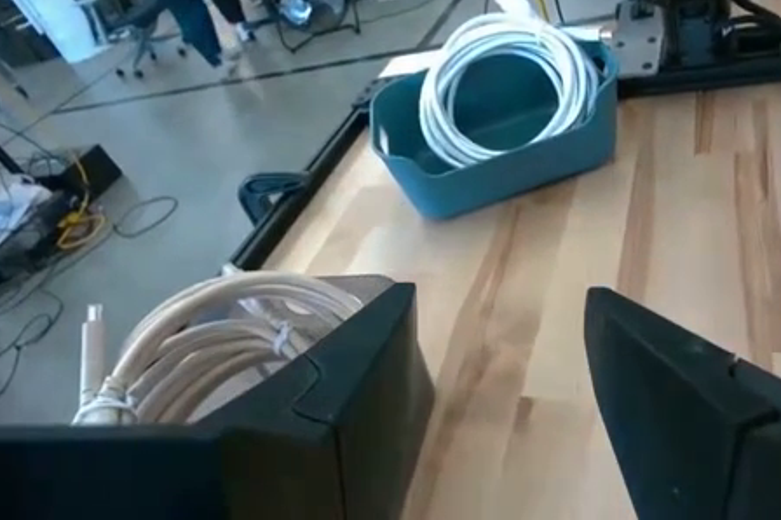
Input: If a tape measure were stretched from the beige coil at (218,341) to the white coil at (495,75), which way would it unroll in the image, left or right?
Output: right
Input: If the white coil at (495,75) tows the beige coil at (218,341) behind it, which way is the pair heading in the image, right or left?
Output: right
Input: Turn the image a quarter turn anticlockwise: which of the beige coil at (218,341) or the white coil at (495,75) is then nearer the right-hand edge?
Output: the beige coil
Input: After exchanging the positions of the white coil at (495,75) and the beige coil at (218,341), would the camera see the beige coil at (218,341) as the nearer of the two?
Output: no
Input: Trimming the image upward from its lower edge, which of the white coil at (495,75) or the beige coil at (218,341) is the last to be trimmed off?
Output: the white coil
